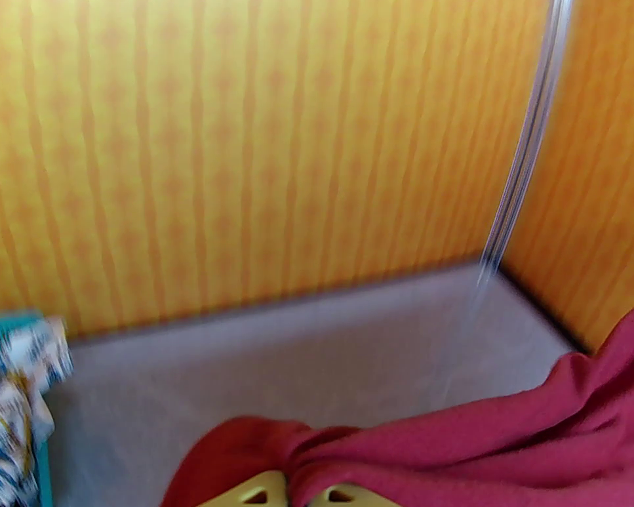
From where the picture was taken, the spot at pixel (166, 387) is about 60.5 cm away.
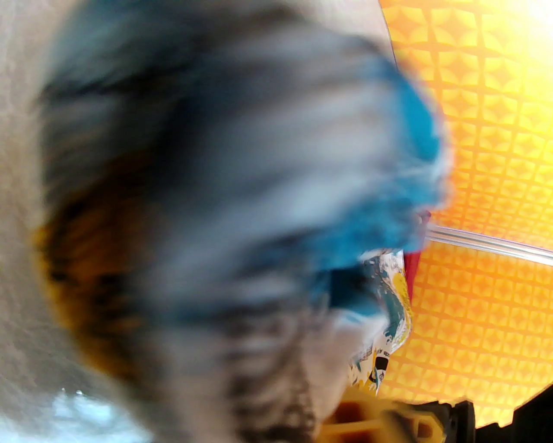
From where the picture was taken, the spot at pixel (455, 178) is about 54.3 cm away.
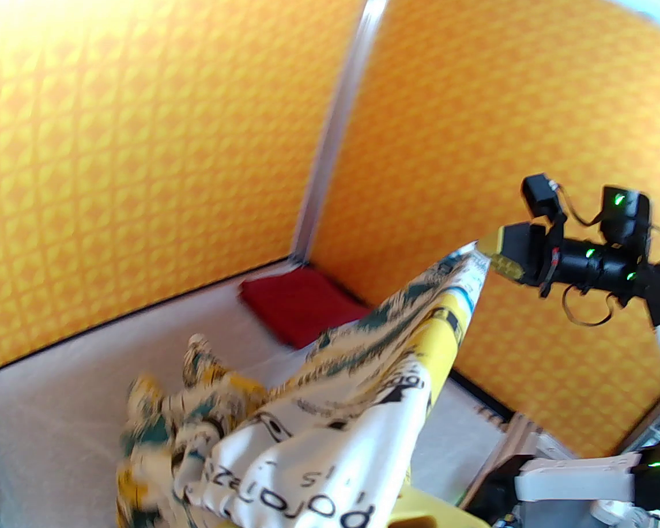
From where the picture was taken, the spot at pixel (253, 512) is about 5.9 cm away.
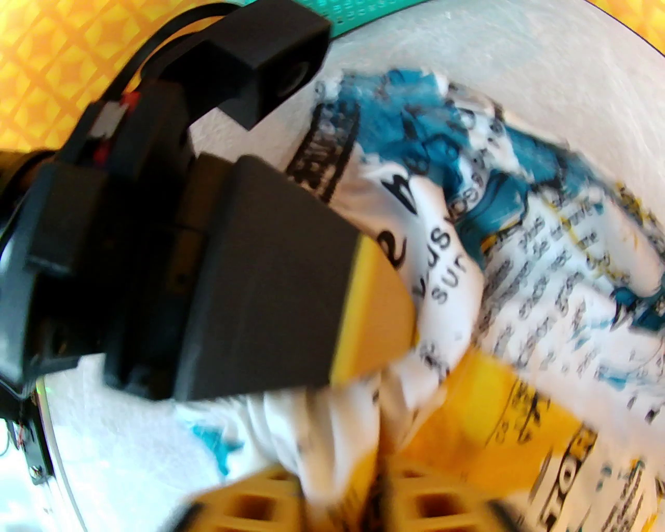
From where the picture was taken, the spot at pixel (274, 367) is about 7.1 cm away.
